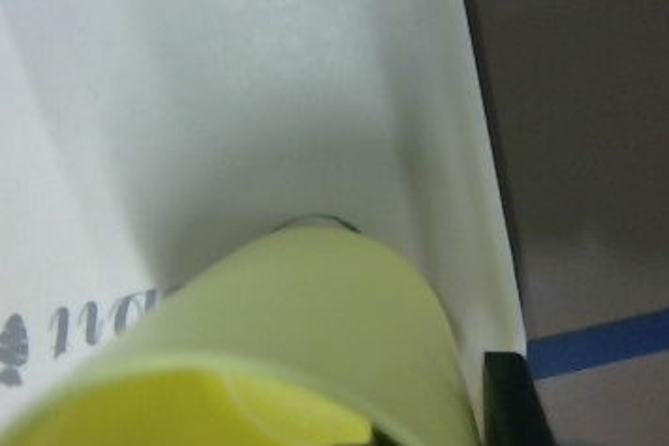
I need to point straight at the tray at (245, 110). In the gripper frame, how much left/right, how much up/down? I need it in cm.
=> Move 4.2 cm left and 5.1 cm up.
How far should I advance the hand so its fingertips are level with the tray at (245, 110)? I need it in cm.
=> The tray at (245, 110): 3.0 cm.
